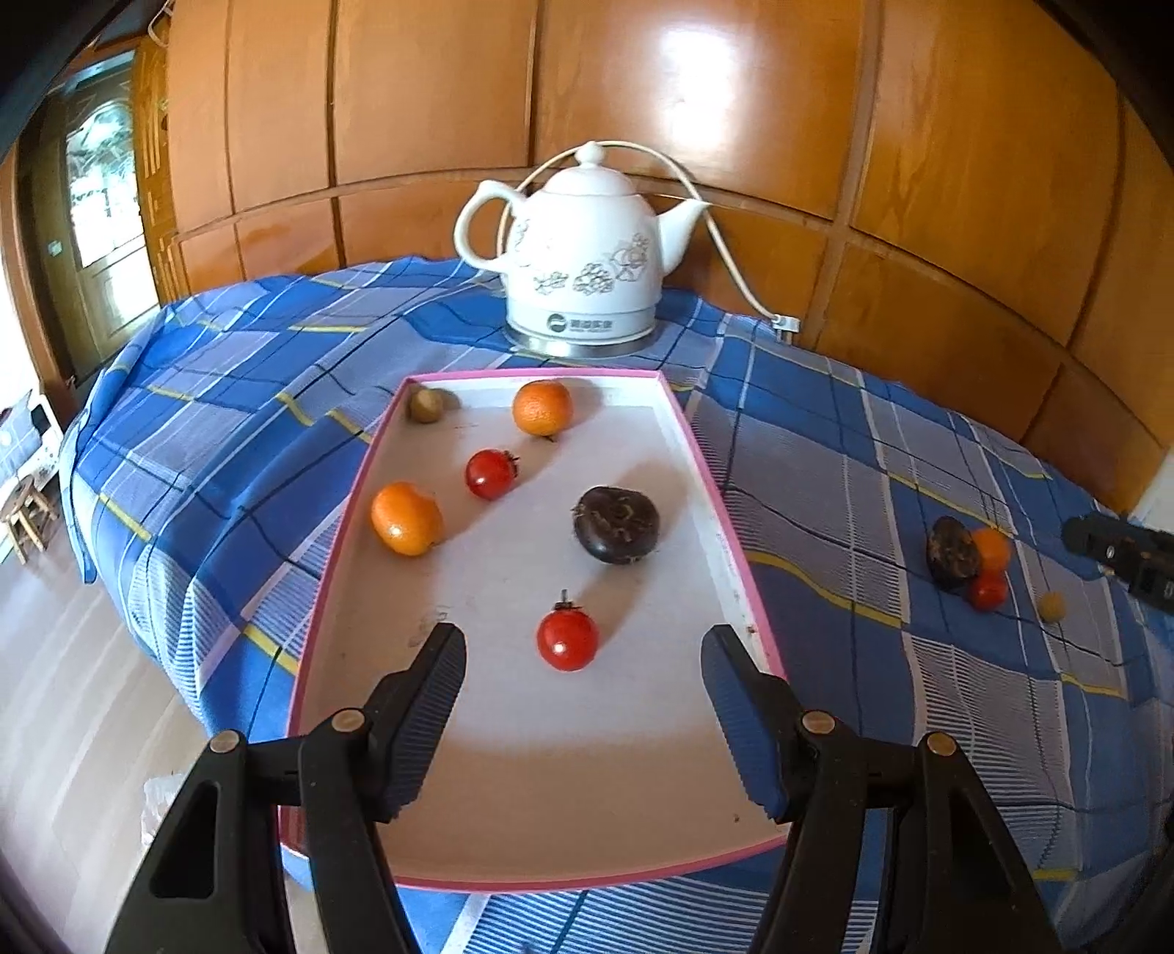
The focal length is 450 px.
(1) Does the white electric kettle lie closer to the camera than the dark fruit at 617,525, or farther from it?
A: closer B: farther
Solution: B
(2) Would a person carrying the dark fruit at 617,525 over to the orange tomato at 405,518 have to move it toward the right or the left side of the photo?
A: right B: left
Solution: B
(3) From the camera's view, to reach the white electric kettle, which way must the orange tomato at 405,518 travel horizontally?
A: right B: left
Solution: A
(4) Could you work out how the white electric kettle at 585,260 must move to reach the red tomato at 491,472, in terms of the camera's left/right, up/down and forward/back?
A: left: 0.05 m, down: 0.18 m, back: 0.09 m B: right: 0.05 m, down: 0.18 m, back: 0.09 m C: right: 0.05 m, up: 0.18 m, back: 0.09 m D: left: 0.05 m, up: 0.18 m, back: 0.09 m
Solution: A
(5) If the robot picked up the orange tomato at 405,518, which way would it have to carry it in the image to reach the white electric kettle, down or up?
A: up B: down
Solution: A
(6) Looking at the white electric kettle, would the orange tomato at 405,518 have to come closer to the camera or go farther from it to end up there?
A: closer B: farther
Solution: B
